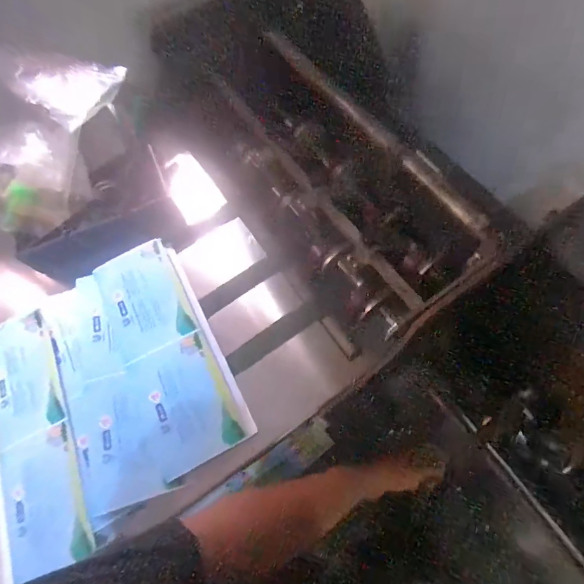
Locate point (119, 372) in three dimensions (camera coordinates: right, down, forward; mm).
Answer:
(-226, 107, 493)

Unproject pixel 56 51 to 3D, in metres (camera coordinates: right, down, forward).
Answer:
(-0.311, -0.319, 0.504)

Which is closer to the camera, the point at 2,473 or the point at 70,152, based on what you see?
the point at 2,473

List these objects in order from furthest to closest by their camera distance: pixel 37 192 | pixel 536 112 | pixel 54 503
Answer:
pixel 536 112, pixel 37 192, pixel 54 503

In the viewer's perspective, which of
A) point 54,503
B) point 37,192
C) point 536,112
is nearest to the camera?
point 54,503

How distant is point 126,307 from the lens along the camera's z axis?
0.52 metres

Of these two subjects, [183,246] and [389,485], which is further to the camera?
[183,246]

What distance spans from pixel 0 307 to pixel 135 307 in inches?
23.17

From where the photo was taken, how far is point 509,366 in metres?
0.51

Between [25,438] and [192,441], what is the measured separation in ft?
0.71

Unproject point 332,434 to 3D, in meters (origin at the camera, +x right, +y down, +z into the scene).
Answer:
(0.054, 0.186, 0.473)

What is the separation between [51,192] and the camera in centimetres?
50.8

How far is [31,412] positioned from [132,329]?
6.17 inches

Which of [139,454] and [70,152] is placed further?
[70,152]

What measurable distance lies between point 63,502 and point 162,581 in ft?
0.75

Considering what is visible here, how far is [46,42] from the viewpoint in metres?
0.49

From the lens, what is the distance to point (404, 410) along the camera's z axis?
513 millimetres

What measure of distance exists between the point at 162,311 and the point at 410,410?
37.3 cm

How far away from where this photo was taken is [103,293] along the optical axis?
0.53 m

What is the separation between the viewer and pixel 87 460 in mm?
453

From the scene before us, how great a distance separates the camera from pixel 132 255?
541 millimetres

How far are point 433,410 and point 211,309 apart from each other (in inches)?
13.81

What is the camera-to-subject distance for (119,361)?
1.638 ft
